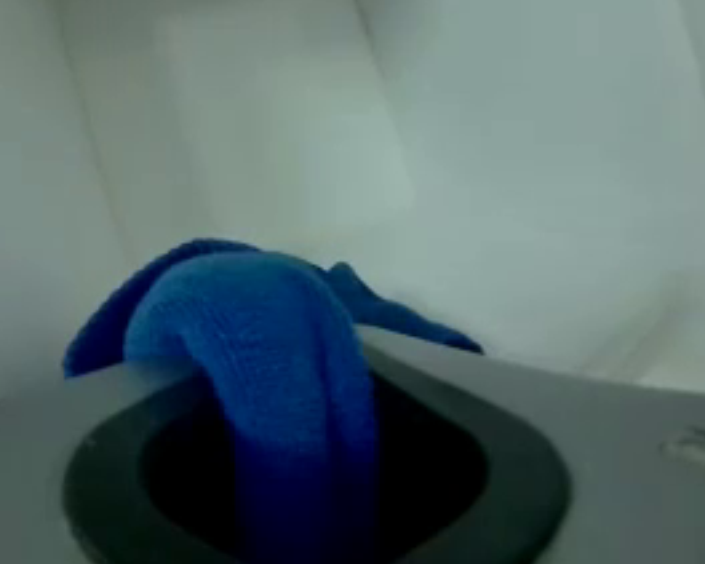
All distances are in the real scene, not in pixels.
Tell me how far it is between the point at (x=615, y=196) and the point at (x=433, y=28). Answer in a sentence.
Taking depth into account, the point at (x=615, y=196) and the point at (x=433, y=28) are 0.167 m apart.
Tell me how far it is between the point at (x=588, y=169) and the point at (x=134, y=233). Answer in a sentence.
Taking depth into account, the point at (x=588, y=169) and the point at (x=134, y=233) are 0.318 m apart.
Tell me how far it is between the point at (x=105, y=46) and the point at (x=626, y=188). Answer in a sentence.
Taking depth into account, the point at (x=105, y=46) and the point at (x=626, y=188) are 0.365 m apart.
